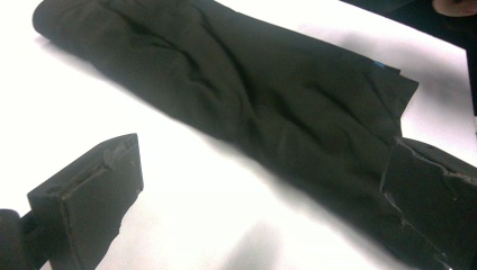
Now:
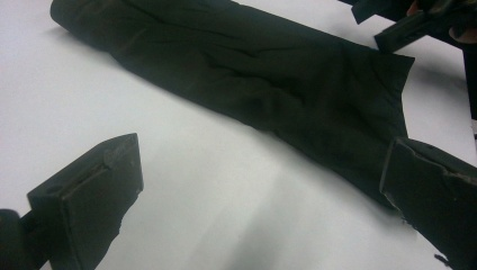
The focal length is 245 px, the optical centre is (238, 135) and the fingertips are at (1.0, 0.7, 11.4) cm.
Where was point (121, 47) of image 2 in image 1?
[103, 55]
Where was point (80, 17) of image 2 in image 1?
[61, 25]
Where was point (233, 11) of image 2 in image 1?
[224, 18]
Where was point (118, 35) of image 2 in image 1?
[101, 43]
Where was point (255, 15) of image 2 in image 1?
[247, 22]
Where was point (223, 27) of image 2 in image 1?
[212, 35]
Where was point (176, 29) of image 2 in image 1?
[162, 37]
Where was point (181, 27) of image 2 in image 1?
[168, 34]
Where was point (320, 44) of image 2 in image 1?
[315, 56]
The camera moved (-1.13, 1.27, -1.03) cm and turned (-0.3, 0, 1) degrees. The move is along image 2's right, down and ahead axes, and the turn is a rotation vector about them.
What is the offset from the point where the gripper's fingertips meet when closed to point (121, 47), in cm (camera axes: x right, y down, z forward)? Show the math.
Same point in image 1: (103, 55)
Lens distortion: small
With the camera's turn undone = (103, 55) rotated by (0.3, 0, -1) degrees = (101, 56)
Parallax in x = 101 - 121 = -20 px
Pixels from centre = 101 - 238 = -137 px
Depth = (focal length · move right - pixels from centre · move ahead) / parallax = (245 · (-1.13) - (-137) · (-1.03)) / (-20) = (-276.85 - 141.11) / (-20) = -417.96 / (-20) = 20.9 cm
Right of the camera ≈ -10.1 cm
Down from the camera ≈ -7.6 cm
From the fingertips = (right, down, depth) - fingertips = (-10.1, -7.6, 20.9) - (1.0, 0.7, 11.4) = (-11.1, -8.3, 9.5) cm
If I closed now, would that point be between the fingertips? no
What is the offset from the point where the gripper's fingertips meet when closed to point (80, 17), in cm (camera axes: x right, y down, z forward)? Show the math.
Same point in image 1: (61, 25)
Lens distortion: small
With the camera's turn undone = (61, 25) rotated by (0.3, 0, -1) degrees = (59, 27)
Parallax in x = 59 - 80 = -21 px
Pixels from centre = 59 - 238 = -179 px
Depth = (focal length · move right - pixels from centre · move ahead) / parallax = (245 · (-1.13) - (-179) · (-1.03)) / (-21) = (-276.85 - 184.37) / (-21) = -461.22 / (-21) = 22.0 cm
Right of the camera ≈ -14.4 cm
Down from the camera ≈ -10.7 cm
From the fingertips = (right, down, depth) - fingertips = (-14.4, -10.7, 22.0) - (1.0, 0.7, 11.4) = (-15.4, -11.4, 10.6) cm
If I closed now, would that point be between the fingertips? no
